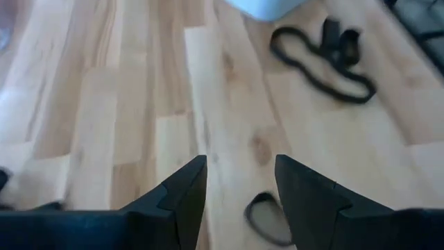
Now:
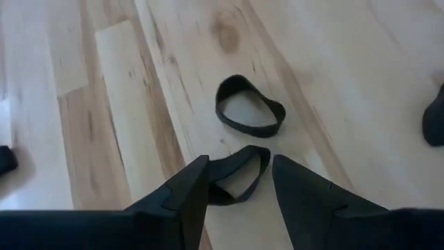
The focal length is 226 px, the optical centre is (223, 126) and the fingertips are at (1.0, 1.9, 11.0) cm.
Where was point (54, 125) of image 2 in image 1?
[104, 191]
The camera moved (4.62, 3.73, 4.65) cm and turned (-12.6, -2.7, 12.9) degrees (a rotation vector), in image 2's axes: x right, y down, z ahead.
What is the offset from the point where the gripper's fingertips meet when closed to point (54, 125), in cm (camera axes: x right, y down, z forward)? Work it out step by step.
Match in image 1: (104, 191)
Lens distortion: small
Corrected for the turn = (104, 191) rotated by (12.6, 2.7, -12.9) degrees = (133, 161)
Shift in x = 133 - 54 = 79 px
Pixels from centre = 133 - 223 = -90 px
Depth = (focal length * move right - pixels from centre * move ahead) / shift = (226 * 4.62 - (-90) * 4.65) / 79 = (1044.12 - (-418.5)) / 79 = 1462.62 / 79 = 18.5 cm
Right of the camera ~ -14.1 cm
Down from the camera ~ -0.1 cm
From the fingertips = (right, down, depth) - fingertips = (-14.1, -0.1, 18.5) - (1.0, 1.9, 11.0) = (-15.1, -2.0, 7.5) cm
If I closed now, would that point be between the fingertips? no
